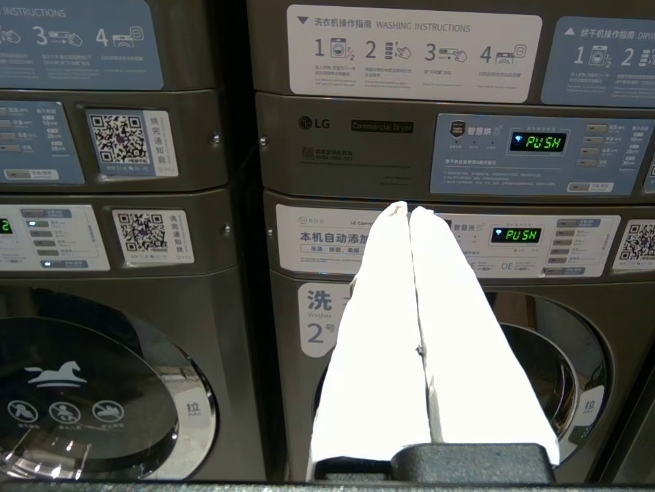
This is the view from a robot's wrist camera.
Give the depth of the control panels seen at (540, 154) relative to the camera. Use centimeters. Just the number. 55.0
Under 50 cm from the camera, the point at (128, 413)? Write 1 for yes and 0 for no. 0
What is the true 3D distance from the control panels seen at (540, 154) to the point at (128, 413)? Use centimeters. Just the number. 81.9
